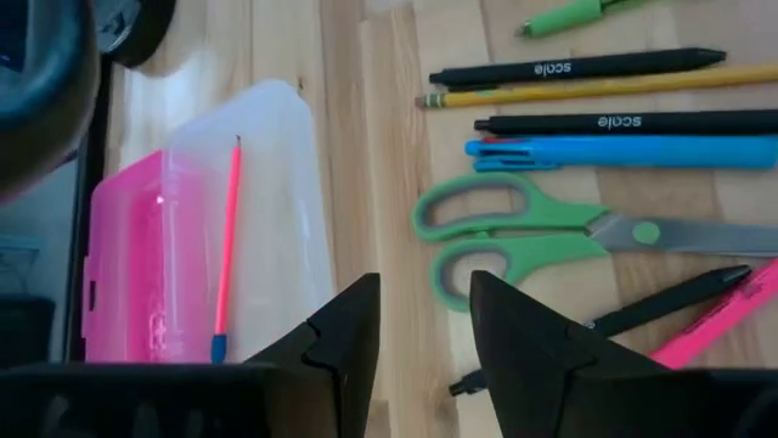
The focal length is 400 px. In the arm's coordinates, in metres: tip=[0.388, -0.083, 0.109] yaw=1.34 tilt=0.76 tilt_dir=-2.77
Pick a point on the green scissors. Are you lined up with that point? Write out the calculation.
Green scissors: at (535, 235)
Spot straight below the gripper: (515, 307)
Gap right in the picture ≈ 0.014 m
Gap up in the picture ≈ 0.035 m
Picture right, in the arm's axes = (cos(yaw), sin(yaw)) = (cos(1.34), sin(1.34)) = (0.229, 0.973)
Picture up, in the arm's axes = (-sin(yaw), cos(yaw)) = (-0.973, 0.229)
Move = gap right * picture right + gap up * picture up = 0.014 * (0.229, 0.973) + 0.035 * (-0.973, 0.229) = (-0.031, 0.022) m
New position = tip + move = (0.388, -0.083) + (-0.031, 0.022) = (0.357, -0.061) m
Distance to move = sqrt((-0.031)^2 + 0.022^2) = 0.038 m
Lined up (within 0.02 m)? 0.038 >= 0.02, so no
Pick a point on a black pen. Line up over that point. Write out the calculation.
Black pen: at (657, 298)
Spot straight below the gripper: (515, 307)
Gap right in the picture ≈ 0.062 m
Gap up in the picture ≈ 0.001 m
Picture right, in the arm's axes = (cos(yaw), sin(yaw)) = (cos(1.34), sin(1.34)) = (0.229, 0.973)
Picture up, in the arm's axes = (-sin(yaw), cos(yaw)) = (-0.973, 0.229)
Move = gap right * picture right + gap up * picture up = 0.062 * (0.229, 0.973) + 0.001 * (-0.973, 0.229) = (0.013, 0.061) m
New position = tip + move = (0.388, -0.083) + (0.013, 0.061) = (0.401, -0.022) m
Distance to move = sqrt(0.013^2 + 0.061^2) = 0.062 m
Lined up already (within 0.02 m)? 0.062 >= 0.02, so no
